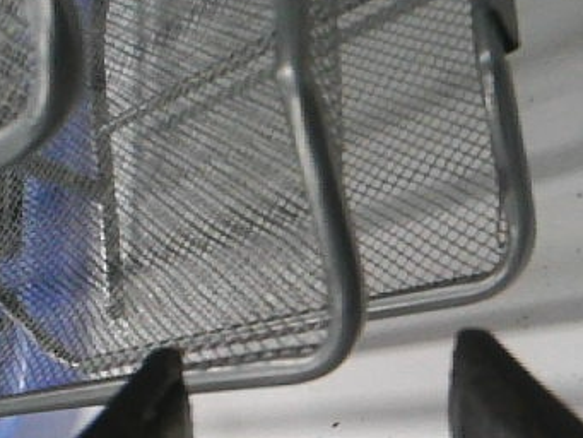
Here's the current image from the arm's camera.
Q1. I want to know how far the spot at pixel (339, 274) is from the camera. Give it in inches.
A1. 5.4

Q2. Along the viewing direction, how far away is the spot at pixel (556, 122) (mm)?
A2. 244

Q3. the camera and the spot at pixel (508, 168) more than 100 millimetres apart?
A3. yep

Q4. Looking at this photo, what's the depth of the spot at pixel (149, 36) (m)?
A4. 0.393

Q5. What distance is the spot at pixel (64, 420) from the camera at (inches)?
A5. 17.3

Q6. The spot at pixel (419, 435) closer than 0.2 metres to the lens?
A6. nope

